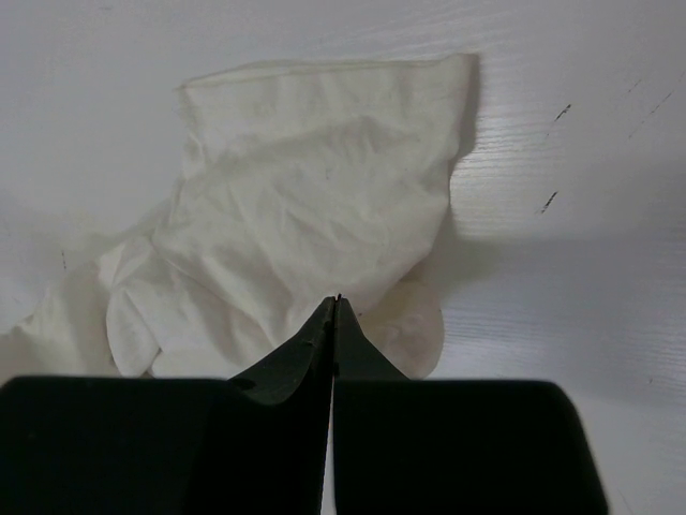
Okay, how far behind the point at (565, 161) does the point at (184, 277) sit? Measure in centimeters. Leave out the unit.
Answer: 6.1
Depth to the point at (144, 76), please. Measure in centimeters. Leave out the unit.
Answer: 28.3
Tell me the distance between the camera and the point at (665, 85). Measure in centimeters. Leave out the unit.
Answer: 15.0
Given the point at (612, 423) and the point at (213, 288), return the one farther from the camera.
Answer: point at (213, 288)
Could you estimate how far the point at (619, 355) is from the camera? Measure in centimeters. Leave out the unit.
Answer: 18.1
Distance between the point at (619, 355) and the point at (184, 277) please
Measure in centimeters. Leave out the unit.
Answer: 21.8
If you stretched a string from the point at (213, 288) straight to the point at (665, 85), how long would it be? Measure in centimeters. Leave out the unit.
Answer: 21.8
